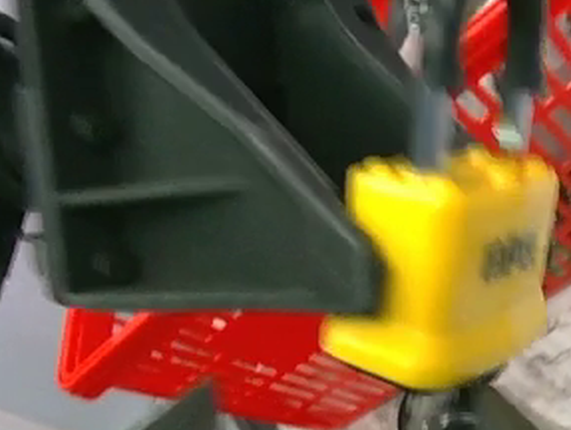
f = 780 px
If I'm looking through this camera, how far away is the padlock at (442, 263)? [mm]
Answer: Close to 125 millimeters.
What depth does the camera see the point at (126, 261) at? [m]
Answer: 0.177 meters, roughly.
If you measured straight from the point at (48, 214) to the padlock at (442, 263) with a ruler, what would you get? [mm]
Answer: It comes to 89 millimeters.
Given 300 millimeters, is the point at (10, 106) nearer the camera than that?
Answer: Yes
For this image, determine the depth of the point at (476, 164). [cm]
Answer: 14.4 centimeters from the camera.
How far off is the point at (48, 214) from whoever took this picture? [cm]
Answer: The depth is 17.2 centimeters.
